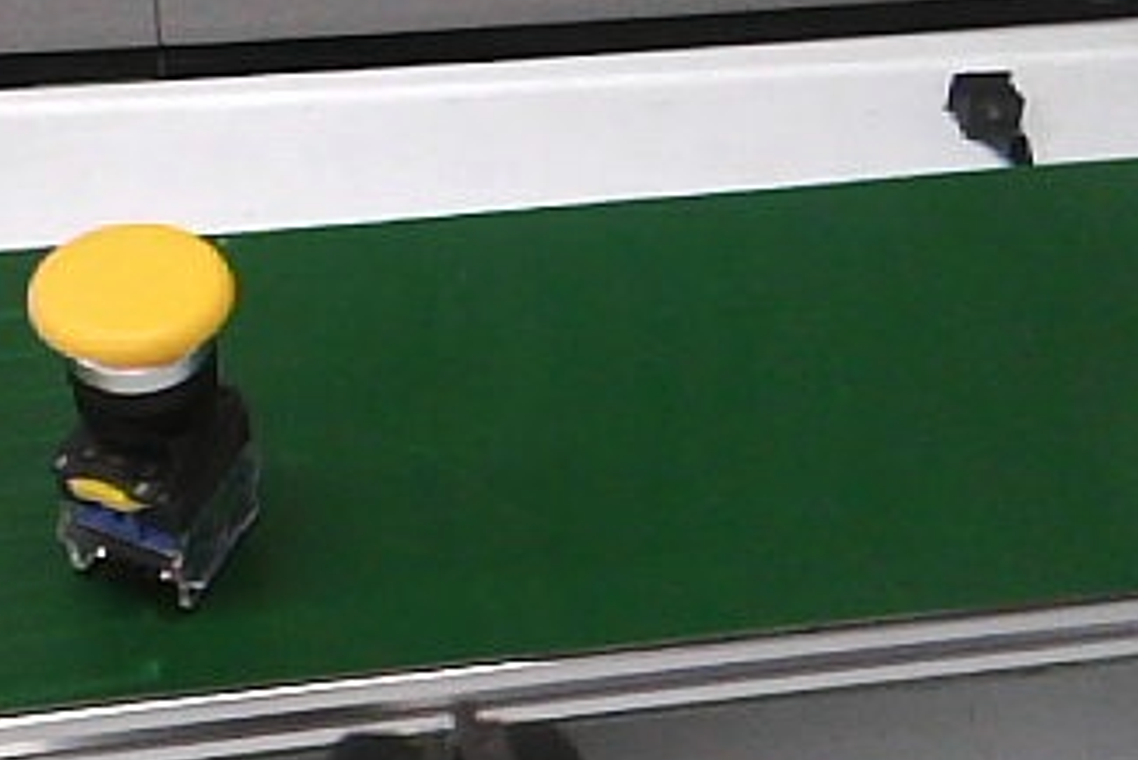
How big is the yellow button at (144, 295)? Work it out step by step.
Physical size ≈ 3.8 cm
Opposite edges: (29, 295), (232, 295)
Size in pixels = 232 − 29 = 203 px
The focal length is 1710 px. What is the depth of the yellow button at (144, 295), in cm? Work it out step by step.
Depth = focal length × physical size / size in pixels = 1710 × 3.8 / 203 = 32.0 cm
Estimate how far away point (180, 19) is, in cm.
61.1
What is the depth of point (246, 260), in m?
0.444
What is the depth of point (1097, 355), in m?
0.424
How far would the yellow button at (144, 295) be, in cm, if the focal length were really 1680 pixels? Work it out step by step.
Depth = focal length × physical size / size in pixels = 1680 × 3.8 / 203 = 31.4 cm
